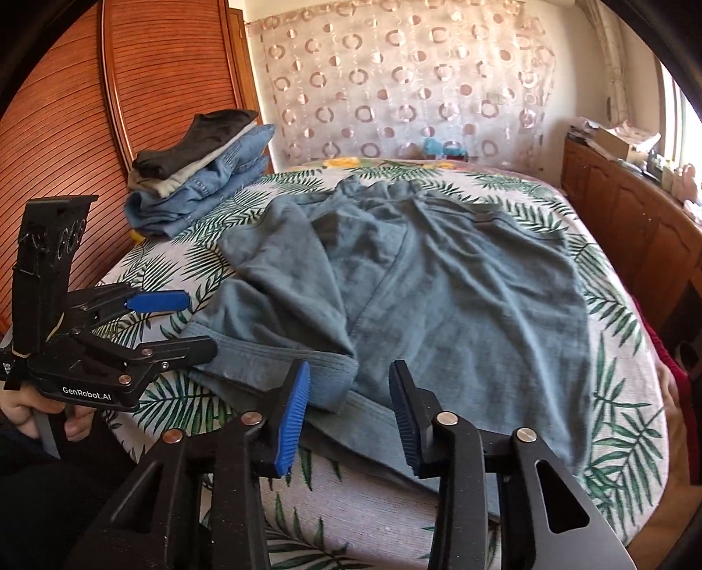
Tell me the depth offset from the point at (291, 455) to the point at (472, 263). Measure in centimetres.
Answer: 12.6 cm.
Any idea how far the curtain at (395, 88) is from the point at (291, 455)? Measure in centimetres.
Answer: 216.1 cm.
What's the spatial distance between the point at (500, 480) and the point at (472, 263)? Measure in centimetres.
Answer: 17.0 cm.
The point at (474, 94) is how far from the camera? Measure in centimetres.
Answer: 135.1 cm.
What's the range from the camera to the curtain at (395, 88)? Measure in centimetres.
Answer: 150.5 cm.
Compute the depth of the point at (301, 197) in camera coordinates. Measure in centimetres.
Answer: 34.4 cm.
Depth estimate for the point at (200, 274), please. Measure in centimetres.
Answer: 26.0 cm.
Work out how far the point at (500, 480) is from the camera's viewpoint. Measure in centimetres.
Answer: 6.1 cm.
